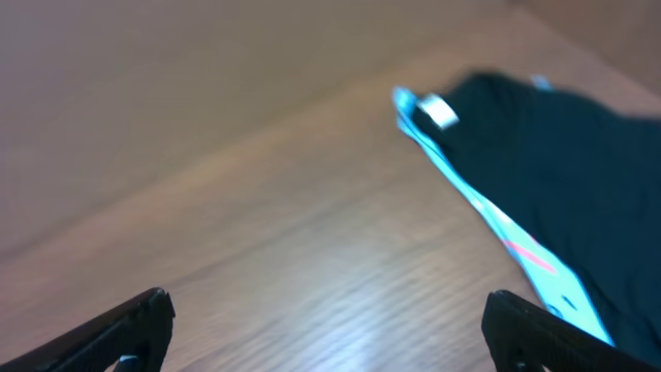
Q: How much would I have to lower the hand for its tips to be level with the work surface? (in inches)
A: I'd estimate 9.8 inches.
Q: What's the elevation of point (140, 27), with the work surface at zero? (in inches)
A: It's 7.2 inches up.
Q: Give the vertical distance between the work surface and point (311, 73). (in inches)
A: It's 1.4 inches up.
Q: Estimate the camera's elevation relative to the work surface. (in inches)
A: The camera is at 13.7 inches.
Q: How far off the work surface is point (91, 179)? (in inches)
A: It's 1.8 inches up.
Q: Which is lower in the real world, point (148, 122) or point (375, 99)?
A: Point (375, 99) is lower.
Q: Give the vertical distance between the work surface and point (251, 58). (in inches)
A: Its height is 3.9 inches.
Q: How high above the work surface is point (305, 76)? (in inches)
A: It's 1.4 inches up.
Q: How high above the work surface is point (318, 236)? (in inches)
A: It's 0.0 inches up.
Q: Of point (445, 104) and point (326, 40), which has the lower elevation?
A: It's point (445, 104).
